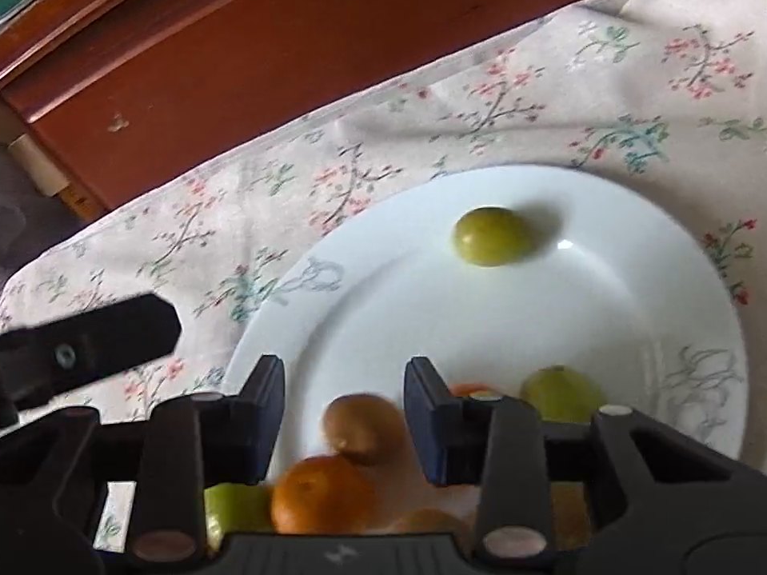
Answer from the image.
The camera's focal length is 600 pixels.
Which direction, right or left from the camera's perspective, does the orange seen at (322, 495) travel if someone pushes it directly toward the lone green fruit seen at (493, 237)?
Right
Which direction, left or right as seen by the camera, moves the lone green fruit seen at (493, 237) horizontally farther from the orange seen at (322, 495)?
Right
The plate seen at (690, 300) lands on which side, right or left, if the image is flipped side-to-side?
Left
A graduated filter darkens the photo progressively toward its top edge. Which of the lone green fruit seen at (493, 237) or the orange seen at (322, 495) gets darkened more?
The lone green fruit
